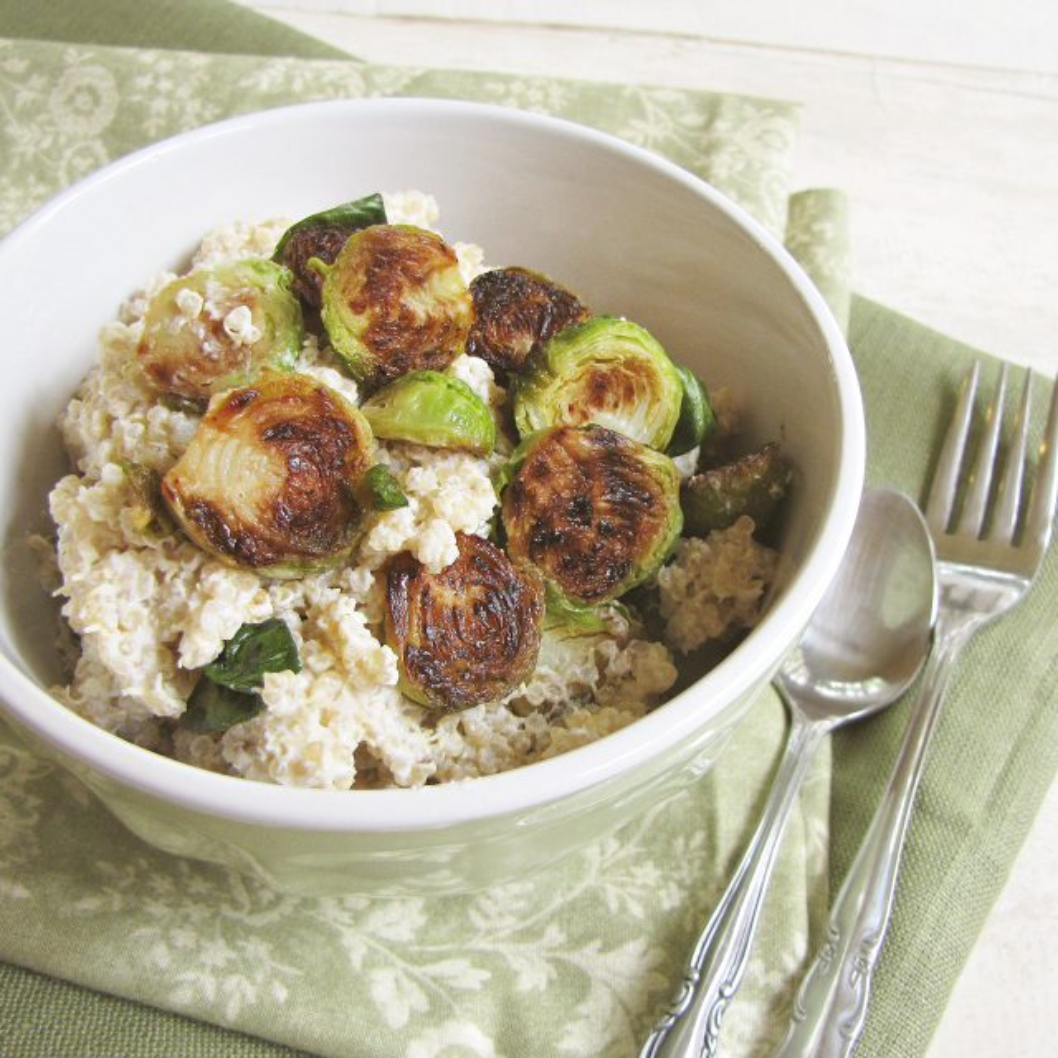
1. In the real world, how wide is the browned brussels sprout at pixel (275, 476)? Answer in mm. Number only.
32
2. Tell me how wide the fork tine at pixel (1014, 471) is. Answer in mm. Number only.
4
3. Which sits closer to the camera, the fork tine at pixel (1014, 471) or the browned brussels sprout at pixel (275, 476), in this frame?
browned brussels sprout
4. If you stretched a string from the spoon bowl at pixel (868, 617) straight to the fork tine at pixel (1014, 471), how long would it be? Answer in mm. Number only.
49
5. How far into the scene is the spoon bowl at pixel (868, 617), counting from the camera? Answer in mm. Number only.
328
